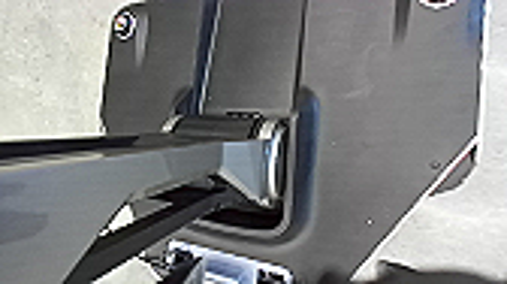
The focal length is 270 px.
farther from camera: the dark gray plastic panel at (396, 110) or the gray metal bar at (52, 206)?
dark gray plastic panel
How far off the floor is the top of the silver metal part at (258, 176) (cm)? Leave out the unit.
43.5
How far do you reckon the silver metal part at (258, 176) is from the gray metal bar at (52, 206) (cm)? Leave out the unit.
22.1
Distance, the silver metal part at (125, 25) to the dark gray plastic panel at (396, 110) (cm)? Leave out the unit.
51.2
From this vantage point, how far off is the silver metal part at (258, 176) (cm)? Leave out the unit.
32.2
